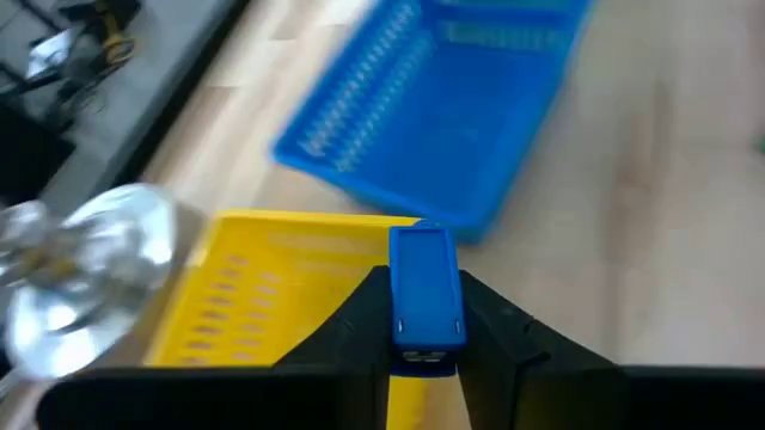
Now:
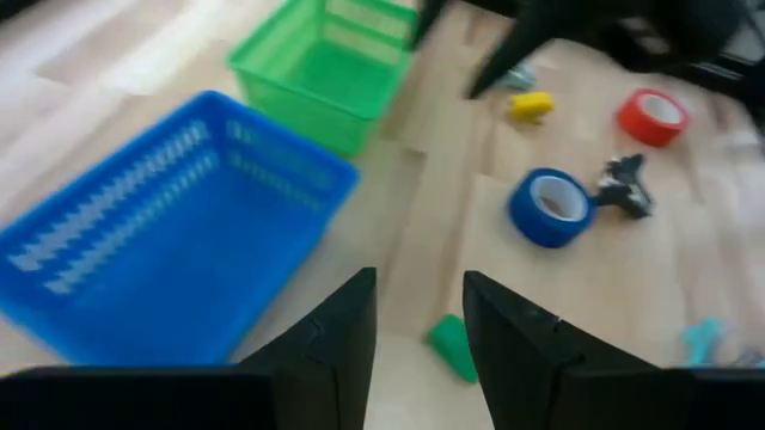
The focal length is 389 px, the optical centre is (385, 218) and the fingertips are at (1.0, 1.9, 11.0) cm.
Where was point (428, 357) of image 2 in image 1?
out of view
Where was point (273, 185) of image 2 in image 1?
[495, 44]
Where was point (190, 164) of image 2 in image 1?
[407, 49]
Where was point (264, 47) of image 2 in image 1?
out of view
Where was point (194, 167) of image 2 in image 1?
[412, 51]
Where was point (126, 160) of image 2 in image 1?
[351, 55]
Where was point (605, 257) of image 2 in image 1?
out of view
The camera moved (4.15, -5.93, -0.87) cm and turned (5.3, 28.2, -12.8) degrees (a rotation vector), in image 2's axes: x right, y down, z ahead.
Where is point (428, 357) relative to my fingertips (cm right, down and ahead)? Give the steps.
Same point in image 1: out of view, so can't triangulate
Estimated depth: about 23.4 cm
Right of the camera = (x - centre x) * depth / focal length = (428 - 385) * 23.4 / 389 = 2.6 cm
Down from the camera = (y - centre y) * depth / focal length = (357 - 218) * 23.4 / 389 = 8.4 cm
Offset = (right, down, depth) - fingertips = (2.6, 8.4, 23.4) - (1.0, 1.9, 11.0) = (1.6, 6.5, 12.4) cm
If I closed now, would that point be between the fingertips? no
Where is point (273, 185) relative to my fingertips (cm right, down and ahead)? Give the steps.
Same point in image 1: (495, 44)
Lens distortion: small
With the camera's turn undone = (495, 44) rotated by (-5.3, -28.2, 12.8) degrees = (330, 97)
Disparity in y = 97 - 185 = -88 px
Pixels from centre = 97 - 218 = -121 px
Depth = (focal length * move down - pixels from centre * move ahead) / disparity = (389 * (-5.93) - (-121) * (-0.87)) / (-88) = (-2306.77 - 105.27) / (-88) = -2412.04 / (-88) = 27.4 cm
Right of the camera = (x - centre x) * depth / focal length = (273 - 385) * 27.4 / 389 = -7.9 cm
Down from the camera = (y - centre y) * depth / focal length = (185 - 218) * 27.4 / 389 = -2.3 cm
Offset = (right, down, depth) - fingertips = (-7.9, -2.3, 27.4) - (1.0, 1.9, 11.0) = (-8.9, -4.2, 16.4) cm
If I closed now, would that point be between the fingertips? no
